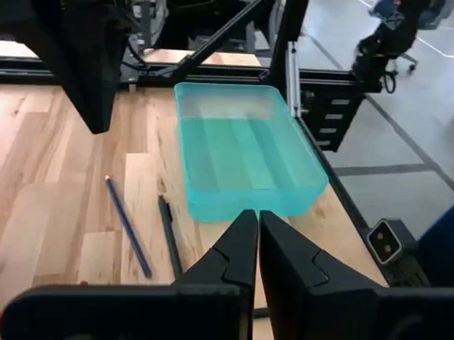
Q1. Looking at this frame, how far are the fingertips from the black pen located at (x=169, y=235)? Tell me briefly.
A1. I'd put it at 28.8 centimetres.

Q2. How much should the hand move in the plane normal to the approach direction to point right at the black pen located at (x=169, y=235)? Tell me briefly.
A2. Shift 9.0 centimetres to the left and 14.6 centimetres down.

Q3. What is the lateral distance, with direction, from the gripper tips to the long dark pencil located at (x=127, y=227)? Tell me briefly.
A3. Maybe 14.4 centimetres to the left.

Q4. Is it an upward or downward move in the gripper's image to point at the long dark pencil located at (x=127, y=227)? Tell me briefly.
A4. Go down.

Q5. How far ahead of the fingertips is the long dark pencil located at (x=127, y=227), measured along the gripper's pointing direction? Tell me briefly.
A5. 23.8 centimetres more.

